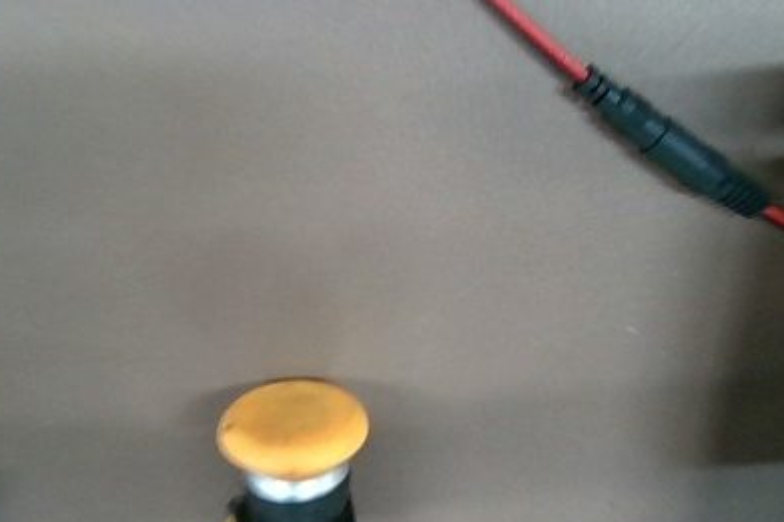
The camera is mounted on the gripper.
The breadth of the yellow button near <291, 428> is about 39 millimetres.
